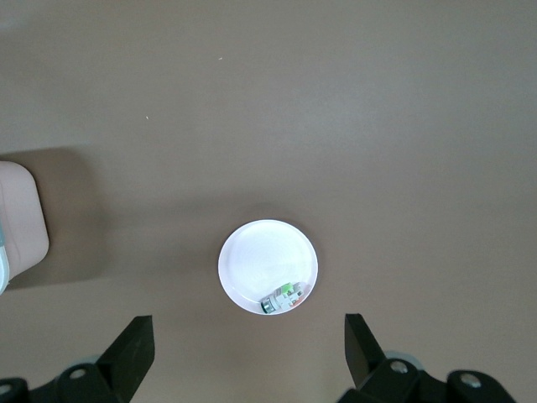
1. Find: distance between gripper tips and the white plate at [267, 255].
Measured at the fingertips, my distance to the white plate at [267, 255] is 44.8 cm.
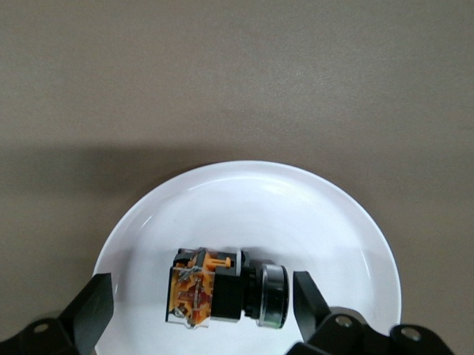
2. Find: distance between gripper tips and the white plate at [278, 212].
Measured at the fingertips, my distance to the white plate at [278, 212] is 5.9 cm.
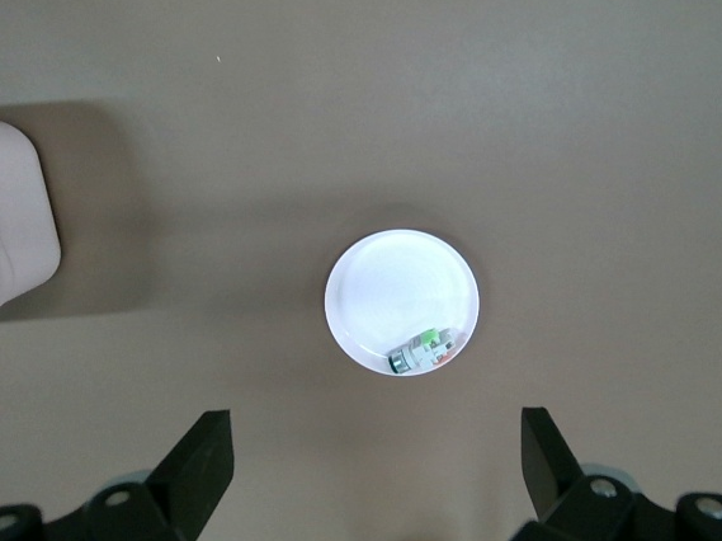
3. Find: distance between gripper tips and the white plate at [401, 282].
Measured at the fingertips, my distance to the white plate at [401, 282] is 43.0 cm.
